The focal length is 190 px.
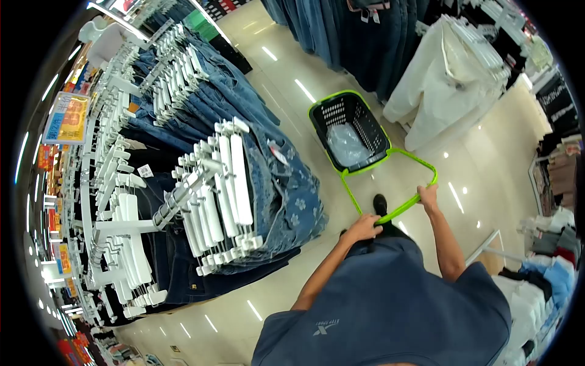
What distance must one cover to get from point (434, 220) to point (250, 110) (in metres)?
0.797

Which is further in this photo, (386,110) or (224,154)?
(386,110)

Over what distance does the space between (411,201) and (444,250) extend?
0.230 meters

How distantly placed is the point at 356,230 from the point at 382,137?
770 millimetres

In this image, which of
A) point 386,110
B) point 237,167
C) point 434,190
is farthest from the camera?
point 386,110

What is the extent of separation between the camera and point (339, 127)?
1487 mm

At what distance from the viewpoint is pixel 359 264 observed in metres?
0.444

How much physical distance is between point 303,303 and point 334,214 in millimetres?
1136

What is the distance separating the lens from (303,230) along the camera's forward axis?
22.23 inches

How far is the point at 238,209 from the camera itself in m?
0.359

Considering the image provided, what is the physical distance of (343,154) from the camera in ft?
4.709

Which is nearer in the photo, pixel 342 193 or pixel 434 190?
pixel 434 190

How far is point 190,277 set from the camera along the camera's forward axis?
0.366 meters

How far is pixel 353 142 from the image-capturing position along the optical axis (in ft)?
4.819

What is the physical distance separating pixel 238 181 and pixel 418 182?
1.458 metres

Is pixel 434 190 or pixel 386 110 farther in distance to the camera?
pixel 386 110

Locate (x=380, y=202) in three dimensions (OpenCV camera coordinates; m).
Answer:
(0.591, 0.048, 1.334)

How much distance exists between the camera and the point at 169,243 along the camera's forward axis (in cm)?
35.0

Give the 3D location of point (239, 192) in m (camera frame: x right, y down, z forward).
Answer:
(-0.127, -0.009, 0.367)

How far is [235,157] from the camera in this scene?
1.243ft

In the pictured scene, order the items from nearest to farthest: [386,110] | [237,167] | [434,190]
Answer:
[237,167], [434,190], [386,110]

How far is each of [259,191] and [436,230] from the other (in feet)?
1.635

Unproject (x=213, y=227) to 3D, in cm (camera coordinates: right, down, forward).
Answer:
(-19.7, 6.9, 38.0)
